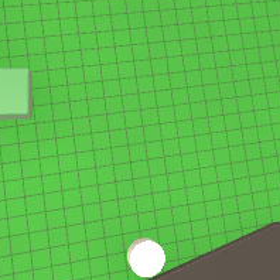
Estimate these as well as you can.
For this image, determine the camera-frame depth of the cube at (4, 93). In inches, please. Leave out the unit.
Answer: 16.3
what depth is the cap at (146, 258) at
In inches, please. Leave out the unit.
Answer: 16.5
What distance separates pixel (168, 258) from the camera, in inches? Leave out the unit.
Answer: 17.6
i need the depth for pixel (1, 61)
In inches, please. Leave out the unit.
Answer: 17.6
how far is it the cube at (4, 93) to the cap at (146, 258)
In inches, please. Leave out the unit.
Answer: 5.8
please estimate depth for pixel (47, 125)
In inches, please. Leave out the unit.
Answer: 17.6
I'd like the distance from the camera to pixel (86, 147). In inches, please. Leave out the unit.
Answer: 17.7
